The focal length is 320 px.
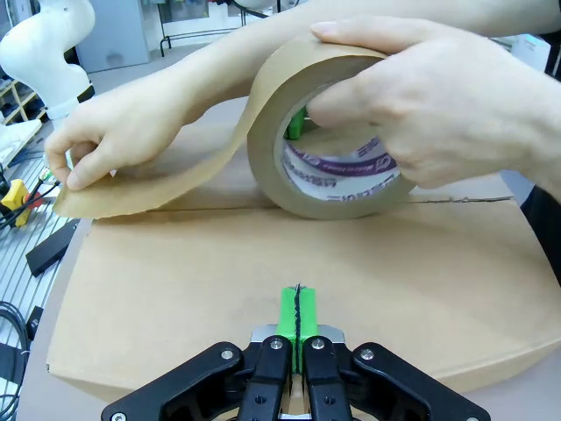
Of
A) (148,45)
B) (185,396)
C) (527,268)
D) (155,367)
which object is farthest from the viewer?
(148,45)

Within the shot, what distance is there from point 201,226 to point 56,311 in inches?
8.82

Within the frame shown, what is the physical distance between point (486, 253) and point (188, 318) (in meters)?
0.184

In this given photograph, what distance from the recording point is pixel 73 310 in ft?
0.527

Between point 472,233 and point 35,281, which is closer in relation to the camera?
point 472,233

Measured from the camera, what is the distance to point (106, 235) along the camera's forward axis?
19.9 centimetres

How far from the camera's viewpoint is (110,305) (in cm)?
15.8

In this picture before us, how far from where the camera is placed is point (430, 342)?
0.462 ft

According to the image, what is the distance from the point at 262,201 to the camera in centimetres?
22.4

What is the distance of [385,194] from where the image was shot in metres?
0.214

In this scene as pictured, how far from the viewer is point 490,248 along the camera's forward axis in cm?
17.8

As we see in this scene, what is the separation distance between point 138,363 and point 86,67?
13.939 ft

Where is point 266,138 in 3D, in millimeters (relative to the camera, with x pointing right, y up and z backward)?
(-9, 47, -181)

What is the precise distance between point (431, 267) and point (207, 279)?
128mm

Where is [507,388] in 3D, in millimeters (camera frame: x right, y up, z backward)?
(209, -157, -210)

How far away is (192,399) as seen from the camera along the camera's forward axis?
82mm

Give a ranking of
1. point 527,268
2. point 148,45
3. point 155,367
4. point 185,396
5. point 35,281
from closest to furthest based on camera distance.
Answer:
1. point 185,396
2. point 155,367
3. point 527,268
4. point 35,281
5. point 148,45

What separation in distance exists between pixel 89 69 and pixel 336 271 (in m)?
4.242

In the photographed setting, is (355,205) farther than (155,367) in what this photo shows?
Yes

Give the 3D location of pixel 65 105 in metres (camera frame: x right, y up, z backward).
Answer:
(-0.430, 0.223, -0.500)

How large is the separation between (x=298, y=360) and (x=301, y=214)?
4.76 inches

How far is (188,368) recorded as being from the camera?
87 millimetres
